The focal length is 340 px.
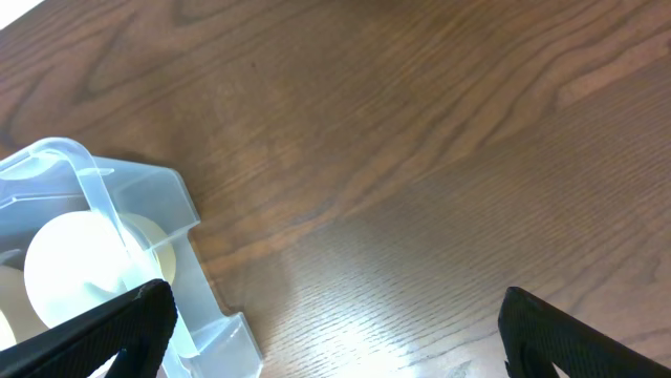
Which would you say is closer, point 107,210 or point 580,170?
point 107,210

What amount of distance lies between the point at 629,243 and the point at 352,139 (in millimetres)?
270

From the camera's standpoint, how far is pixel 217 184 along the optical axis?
13.74 inches

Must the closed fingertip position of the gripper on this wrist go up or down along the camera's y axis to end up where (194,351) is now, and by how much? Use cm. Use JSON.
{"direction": "down", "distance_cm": 9.0}

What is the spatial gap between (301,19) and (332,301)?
0.918 feet

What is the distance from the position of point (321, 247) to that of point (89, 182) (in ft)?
0.658

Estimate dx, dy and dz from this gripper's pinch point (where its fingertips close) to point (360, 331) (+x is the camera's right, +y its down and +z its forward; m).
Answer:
(0.028, 0.110, 0.247)

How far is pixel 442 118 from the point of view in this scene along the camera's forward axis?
0.318 meters

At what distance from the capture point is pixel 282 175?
1.116ft

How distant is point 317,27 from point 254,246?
22.5cm

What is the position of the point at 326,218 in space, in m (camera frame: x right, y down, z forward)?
(-0.006, 0.031, 0.338)

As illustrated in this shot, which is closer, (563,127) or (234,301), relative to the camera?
(563,127)

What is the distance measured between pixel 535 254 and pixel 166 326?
326 millimetres

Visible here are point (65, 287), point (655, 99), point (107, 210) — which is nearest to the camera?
point (107, 210)

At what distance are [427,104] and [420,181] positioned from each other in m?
0.072

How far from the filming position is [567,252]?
0.313 meters

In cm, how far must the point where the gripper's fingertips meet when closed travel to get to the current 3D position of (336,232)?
24.3

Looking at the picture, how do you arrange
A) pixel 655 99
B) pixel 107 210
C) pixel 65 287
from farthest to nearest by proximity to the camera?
pixel 65 287, pixel 655 99, pixel 107 210

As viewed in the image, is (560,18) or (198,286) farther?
(198,286)

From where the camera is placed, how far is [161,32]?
13.59 inches

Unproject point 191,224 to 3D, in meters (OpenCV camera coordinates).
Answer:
(-0.146, 0.038, 0.351)

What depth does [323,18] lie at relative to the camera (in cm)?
32.5

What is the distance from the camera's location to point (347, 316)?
13.49 inches

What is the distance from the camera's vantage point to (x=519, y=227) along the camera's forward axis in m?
0.317

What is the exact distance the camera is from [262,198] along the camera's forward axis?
34.4 cm

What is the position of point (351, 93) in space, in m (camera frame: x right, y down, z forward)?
(0.019, -0.090, 0.327)

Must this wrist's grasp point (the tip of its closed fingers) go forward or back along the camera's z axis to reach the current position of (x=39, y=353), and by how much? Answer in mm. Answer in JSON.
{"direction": "back", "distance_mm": 33}
